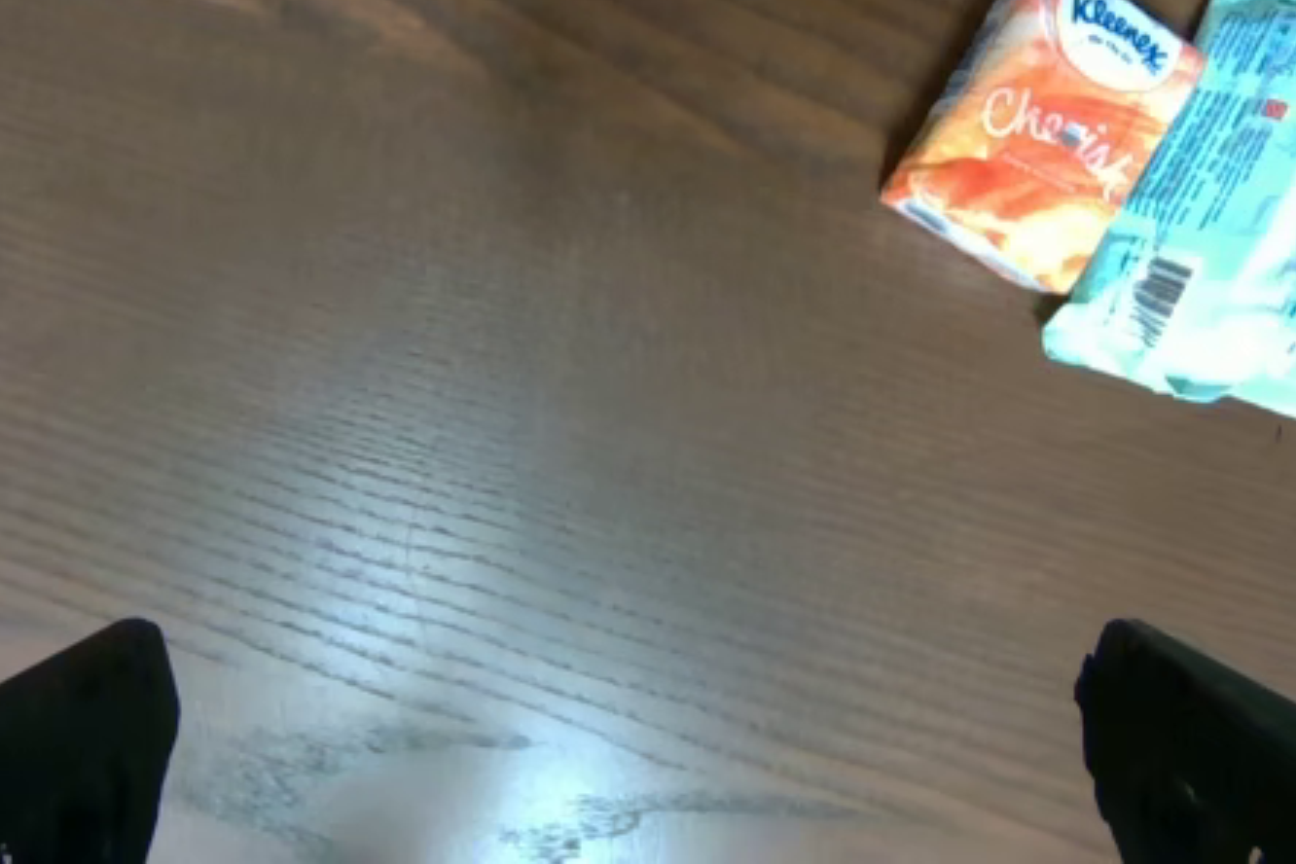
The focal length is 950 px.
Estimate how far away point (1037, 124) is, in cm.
24.2
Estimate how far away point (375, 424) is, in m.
0.266
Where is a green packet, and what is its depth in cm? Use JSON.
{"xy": [1212, 310], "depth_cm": 24.8}
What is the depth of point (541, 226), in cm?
26.5
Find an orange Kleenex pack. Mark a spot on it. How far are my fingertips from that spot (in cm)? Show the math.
Where the fingertips would meet: at (608, 676), depth ≈ 9.5 cm
Orange Kleenex pack: at (1069, 89), depth ≈ 24.0 cm
Forward = object depth − fingertip depth = 24.0 − 9.5 = 14.5 cm
Right of the fingertips ≈ 11.6 cm
Down from the fingertips ≈ -9.8 cm
Total distance = √(forward² + right² + down²) = √(14.5² + 11.6² + (-9.8)²) = 21.0 cm
